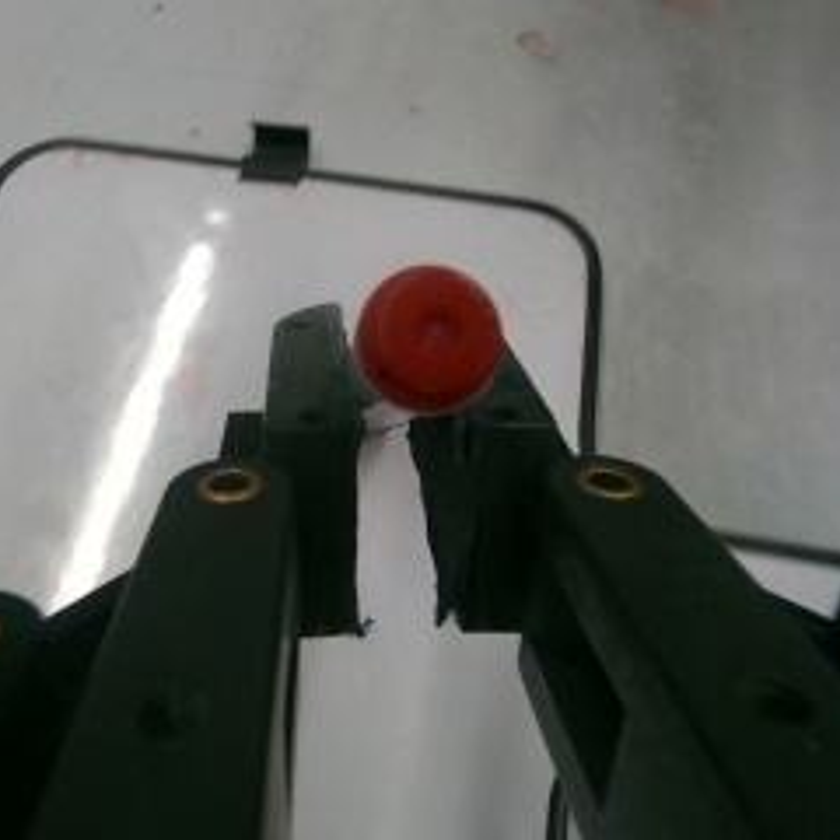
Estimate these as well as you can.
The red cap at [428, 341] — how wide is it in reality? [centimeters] Maybe 1.5 cm.
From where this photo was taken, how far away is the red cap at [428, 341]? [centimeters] Roughly 7.8 cm from the viewpoint.
